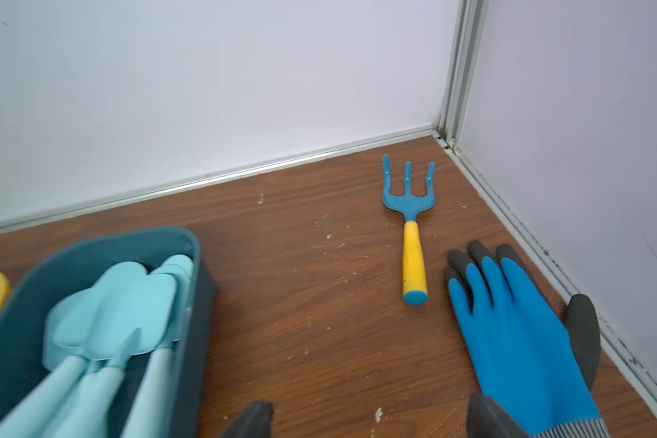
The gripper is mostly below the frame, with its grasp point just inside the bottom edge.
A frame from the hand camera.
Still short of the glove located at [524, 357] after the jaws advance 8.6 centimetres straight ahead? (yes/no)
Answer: Yes.
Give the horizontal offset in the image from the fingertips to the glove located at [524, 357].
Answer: Something like 14.8 centimetres right.
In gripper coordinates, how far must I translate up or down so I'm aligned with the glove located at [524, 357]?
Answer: Go 12.0 centimetres down.
